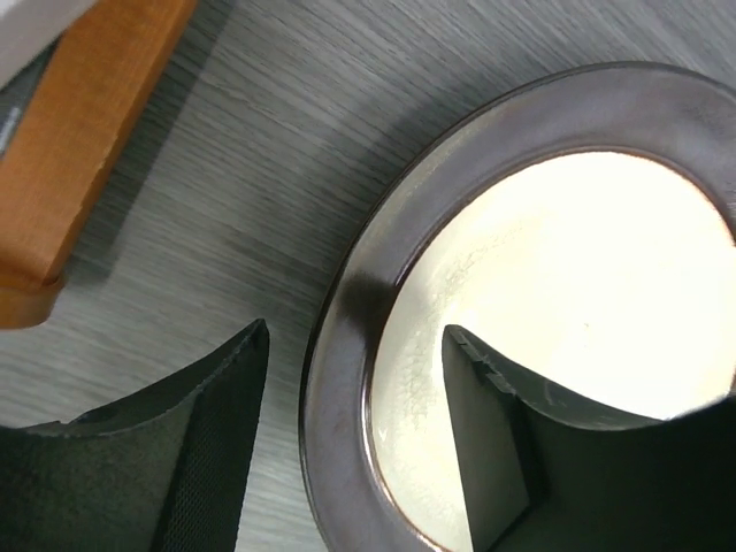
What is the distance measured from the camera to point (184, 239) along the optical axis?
5.60 inches

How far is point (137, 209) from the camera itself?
13.7 cm

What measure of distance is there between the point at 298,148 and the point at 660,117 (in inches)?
4.85

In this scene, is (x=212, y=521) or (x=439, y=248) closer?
(x=212, y=521)

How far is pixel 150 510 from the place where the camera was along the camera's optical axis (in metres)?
0.065

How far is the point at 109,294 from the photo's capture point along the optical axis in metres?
0.140

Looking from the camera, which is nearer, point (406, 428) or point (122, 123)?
point (122, 123)

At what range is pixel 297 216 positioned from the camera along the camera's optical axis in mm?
150

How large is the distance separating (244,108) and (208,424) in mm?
95

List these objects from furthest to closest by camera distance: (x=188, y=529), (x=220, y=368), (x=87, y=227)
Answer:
(x=87, y=227), (x=220, y=368), (x=188, y=529)

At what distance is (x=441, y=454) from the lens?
0.563 ft

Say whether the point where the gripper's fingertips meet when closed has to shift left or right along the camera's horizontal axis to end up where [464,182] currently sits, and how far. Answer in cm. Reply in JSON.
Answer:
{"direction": "right", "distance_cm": 3.3}

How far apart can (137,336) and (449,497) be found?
0.129 meters

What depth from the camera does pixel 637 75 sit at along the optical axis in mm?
142

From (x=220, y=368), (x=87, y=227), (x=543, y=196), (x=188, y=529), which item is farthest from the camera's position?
(x=543, y=196)

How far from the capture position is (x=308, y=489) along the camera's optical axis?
14.2 cm

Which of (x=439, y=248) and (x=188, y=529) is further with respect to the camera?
(x=439, y=248)

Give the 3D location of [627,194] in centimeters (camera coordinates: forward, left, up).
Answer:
(16.6, -9.6, 3.1)

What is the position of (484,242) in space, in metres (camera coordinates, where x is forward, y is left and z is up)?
(0.157, -0.040, 0.013)

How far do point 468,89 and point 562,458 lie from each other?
0.429 ft

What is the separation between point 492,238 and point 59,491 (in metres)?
0.138

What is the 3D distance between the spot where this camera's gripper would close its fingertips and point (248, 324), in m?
0.038

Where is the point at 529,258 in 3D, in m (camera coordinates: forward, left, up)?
(0.166, -0.059, 0.007)

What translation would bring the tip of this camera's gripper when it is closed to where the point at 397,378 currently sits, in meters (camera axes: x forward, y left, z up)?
(0.008, -0.013, -0.017)

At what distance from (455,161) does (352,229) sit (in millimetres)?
42

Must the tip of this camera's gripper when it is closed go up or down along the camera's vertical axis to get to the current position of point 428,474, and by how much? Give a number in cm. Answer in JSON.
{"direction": "down", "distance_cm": 5.6}

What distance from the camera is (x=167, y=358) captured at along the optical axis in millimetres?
149
